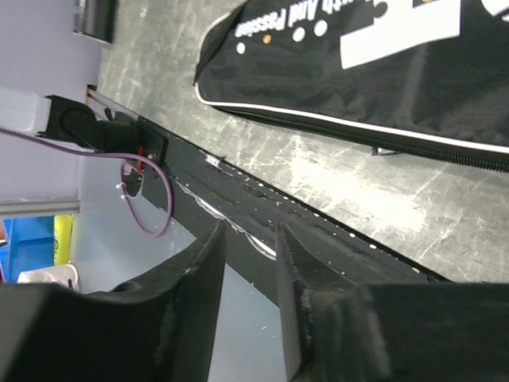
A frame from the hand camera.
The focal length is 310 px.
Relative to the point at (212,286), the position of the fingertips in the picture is higher.
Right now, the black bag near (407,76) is 155 millimeters from the gripper tips.
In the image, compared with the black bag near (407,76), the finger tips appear lower.
